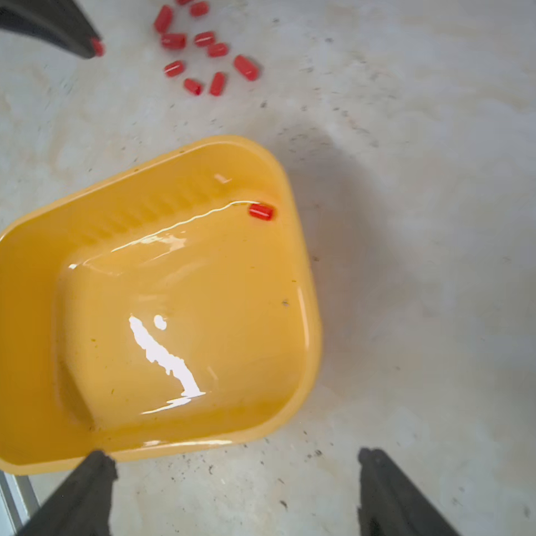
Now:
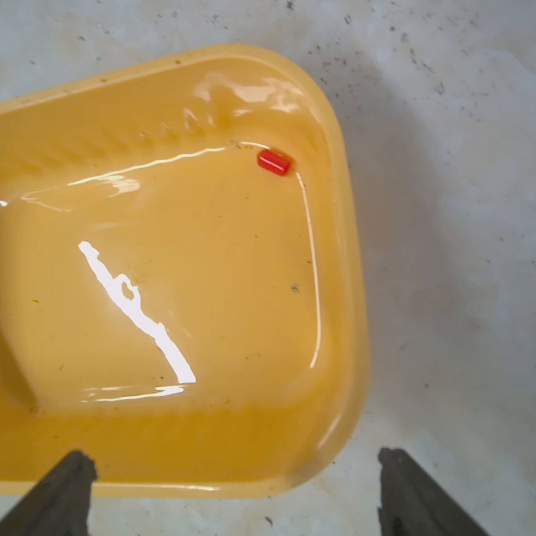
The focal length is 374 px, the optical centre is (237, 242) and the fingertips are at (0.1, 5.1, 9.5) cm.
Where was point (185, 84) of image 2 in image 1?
[189, 166]
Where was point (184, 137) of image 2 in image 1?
[195, 203]
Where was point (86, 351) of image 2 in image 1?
[131, 375]
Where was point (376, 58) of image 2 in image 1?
[327, 130]
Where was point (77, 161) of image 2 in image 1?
[122, 231]
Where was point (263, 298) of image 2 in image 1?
[261, 313]
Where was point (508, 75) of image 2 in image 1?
[422, 127]
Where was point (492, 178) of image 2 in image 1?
[423, 200]
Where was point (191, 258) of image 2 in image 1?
[206, 291]
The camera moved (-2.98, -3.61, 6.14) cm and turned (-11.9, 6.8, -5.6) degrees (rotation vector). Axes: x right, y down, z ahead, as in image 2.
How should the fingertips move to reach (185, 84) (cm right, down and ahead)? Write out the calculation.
In image 1: (189, 166)
Lens distortion: small
With the camera's turn undone = (189, 166) rotated by (11.9, -6.8, 5.6) degrees = (150, 70)
Disparity in x = 150 - 185 = -35 px
Pixels from centre = 150 - 237 = -87 px
Depth = (focal length * move right - pixels from centre * move ahead) / disparity = (374 * (-2.98) - (-87) * 6.14) / (-35) = (-1114.52 - (-534.18)) / (-35) = -580.34 / (-35) = 16.6 cm
Right of the camera ~ -2.3 cm
Down from the camera ~ -6.5 cm
From the fingertips = (right, down, depth) - fingertips = (-2.3, -6.5, 16.6) - (0.1, 5.1, 9.5) = (-2.4, -11.6, 7.1) cm
Between the fingers? no
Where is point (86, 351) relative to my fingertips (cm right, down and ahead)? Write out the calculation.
In image 1: (131, 375)
Lens distortion: small
With the camera's turn undone = (131, 375) rotated by (11.9, -6.8, 5.6) degrees = (79, 283)
Disparity in y = 283 - 351 = -68 px
Pixels from centre = 283 - 242 = 41 px
Depth = (focal length * move down - pixels from centre * move ahead) / disparity = (374 * (-3.61) - 41 * 6.14) / (-68) = (-1350.14 - 251.74) / (-68) = -1601.88 / (-68) = 23.6 cm
Right of the camera ~ -9.5 cm
Down from the camera ~ 6.3 cm
From the fingertips = (right, down, depth) - fingertips = (-9.5, 6.3, 23.6) - (0.1, 5.1, 9.5) = (-9.6, 1.2, 14.1) cm
Between the fingers? no
